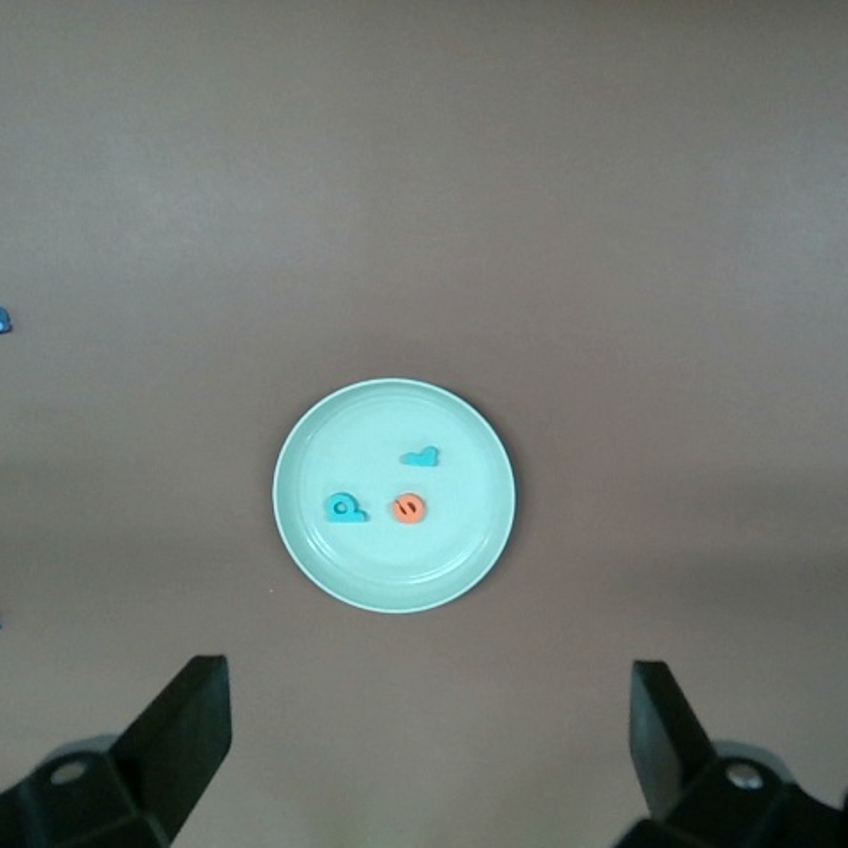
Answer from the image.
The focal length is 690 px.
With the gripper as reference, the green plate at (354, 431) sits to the left.
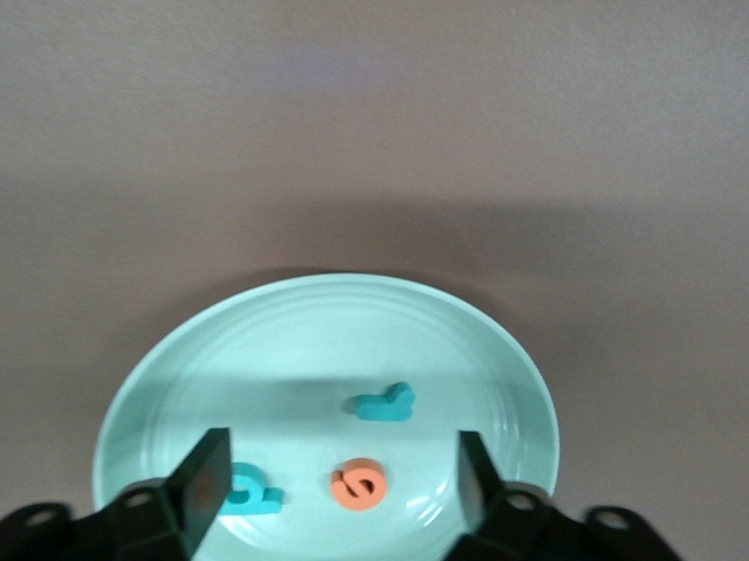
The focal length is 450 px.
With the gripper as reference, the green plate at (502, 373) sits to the right.
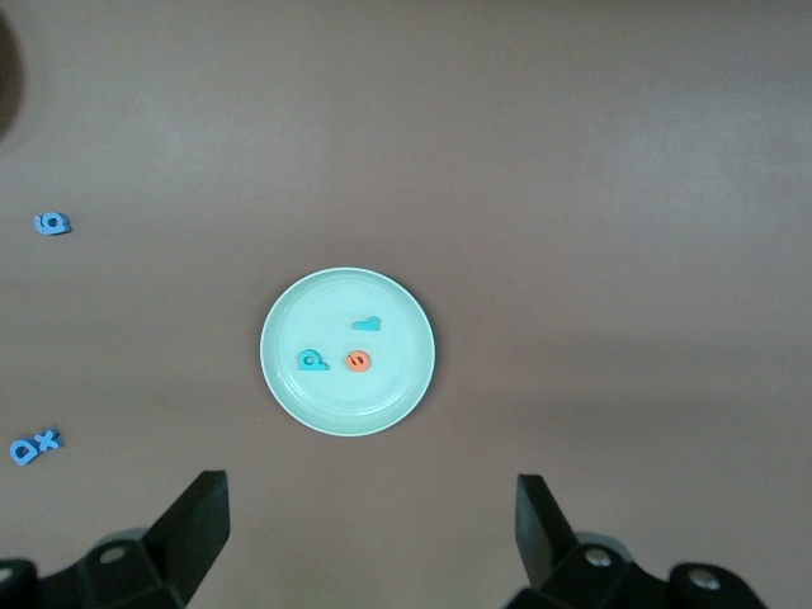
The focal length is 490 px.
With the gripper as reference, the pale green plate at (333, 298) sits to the left.
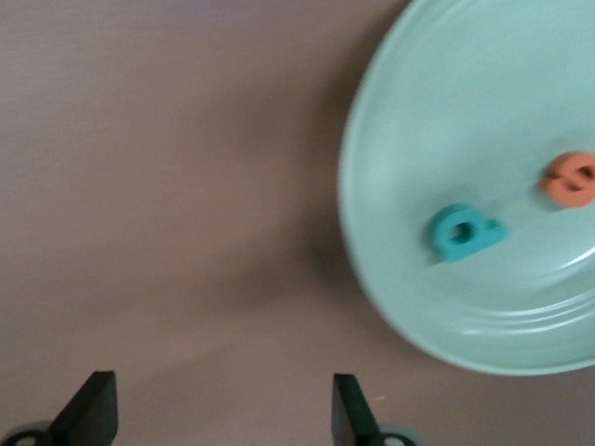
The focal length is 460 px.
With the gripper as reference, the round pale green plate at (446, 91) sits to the right.
